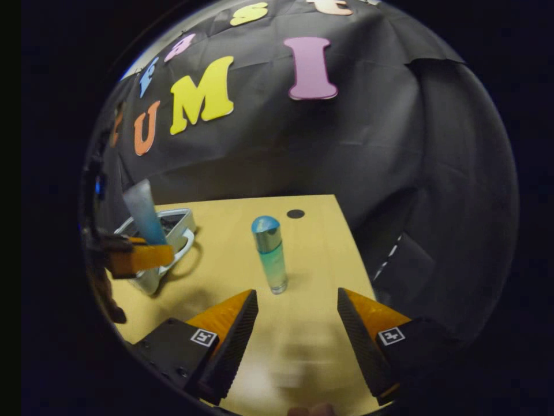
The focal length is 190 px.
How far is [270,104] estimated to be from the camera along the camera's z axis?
0.637 metres

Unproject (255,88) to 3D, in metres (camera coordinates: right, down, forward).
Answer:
(-0.098, -0.541, 0.609)

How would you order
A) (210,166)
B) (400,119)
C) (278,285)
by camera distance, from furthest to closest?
1. (210,166)
2. (400,119)
3. (278,285)

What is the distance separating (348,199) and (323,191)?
120mm

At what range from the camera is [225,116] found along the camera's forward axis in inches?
26.98

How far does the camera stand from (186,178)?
0.829 meters

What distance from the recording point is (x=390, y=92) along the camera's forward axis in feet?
1.741

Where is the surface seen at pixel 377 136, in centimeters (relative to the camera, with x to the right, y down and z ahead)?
(38.9, -33.8, 63.2)

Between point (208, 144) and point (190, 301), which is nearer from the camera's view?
point (190, 301)

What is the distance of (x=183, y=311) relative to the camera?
30.1 centimetres

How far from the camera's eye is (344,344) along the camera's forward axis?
20.6 cm

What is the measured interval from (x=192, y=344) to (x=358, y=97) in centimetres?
84.0

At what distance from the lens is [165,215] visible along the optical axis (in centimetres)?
63.0

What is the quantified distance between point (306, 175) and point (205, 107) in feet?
1.851

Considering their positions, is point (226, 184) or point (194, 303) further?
point (226, 184)

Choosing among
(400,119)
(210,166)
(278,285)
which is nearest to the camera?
(278,285)

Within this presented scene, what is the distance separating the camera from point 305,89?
1.918 ft

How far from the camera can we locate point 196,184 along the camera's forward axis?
845 millimetres

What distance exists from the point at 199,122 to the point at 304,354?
0.927 metres

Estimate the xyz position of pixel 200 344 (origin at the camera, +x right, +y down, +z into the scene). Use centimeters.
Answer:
(-3.9, 7.0, 6.1)

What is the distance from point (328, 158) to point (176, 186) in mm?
724

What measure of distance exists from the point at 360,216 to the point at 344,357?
0.728 metres
